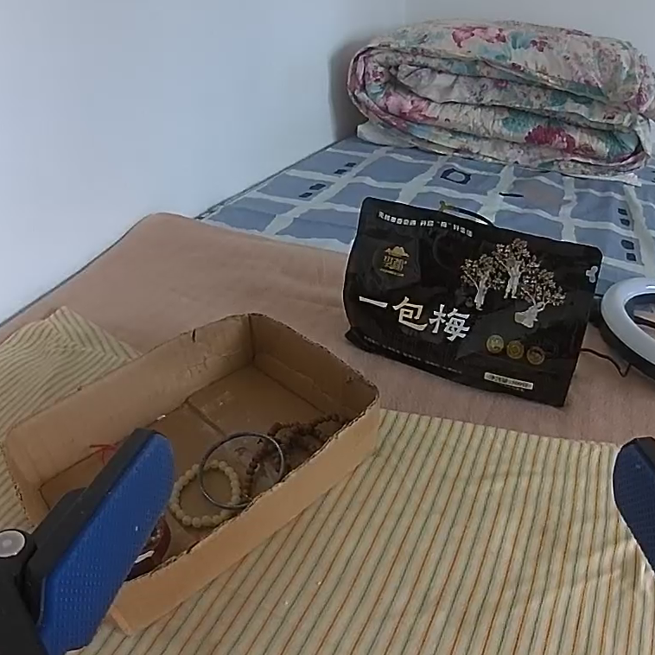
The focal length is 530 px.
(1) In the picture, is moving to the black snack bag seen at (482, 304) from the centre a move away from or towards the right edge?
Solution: Towards
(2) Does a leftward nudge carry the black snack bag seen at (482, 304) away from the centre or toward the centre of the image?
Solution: Toward the centre
